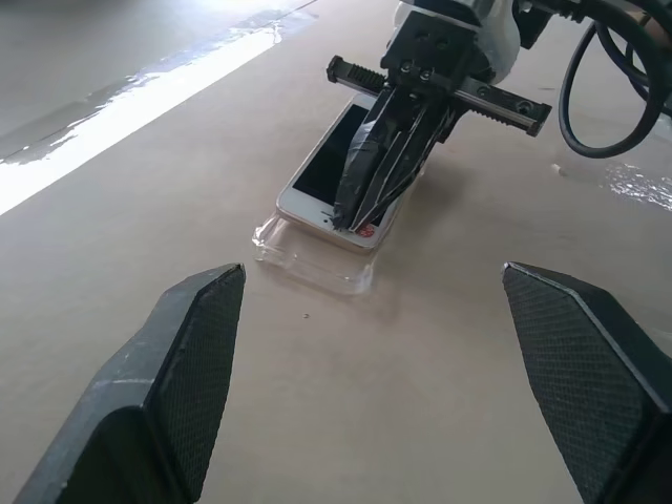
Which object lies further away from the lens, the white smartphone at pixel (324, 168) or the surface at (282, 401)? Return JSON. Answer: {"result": "white smartphone at pixel (324, 168)"}
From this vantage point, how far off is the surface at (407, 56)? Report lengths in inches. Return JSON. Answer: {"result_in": 7.7}
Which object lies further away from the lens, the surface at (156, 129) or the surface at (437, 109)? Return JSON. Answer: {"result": "surface at (156, 129)"}
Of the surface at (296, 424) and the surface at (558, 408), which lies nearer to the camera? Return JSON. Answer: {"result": "surface at (558, 408)"}
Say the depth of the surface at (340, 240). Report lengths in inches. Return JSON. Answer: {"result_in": 8.0}
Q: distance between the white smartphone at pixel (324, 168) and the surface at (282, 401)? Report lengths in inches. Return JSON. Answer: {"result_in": 4.9}
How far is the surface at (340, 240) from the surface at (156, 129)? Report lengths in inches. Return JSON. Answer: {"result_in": 5.9}
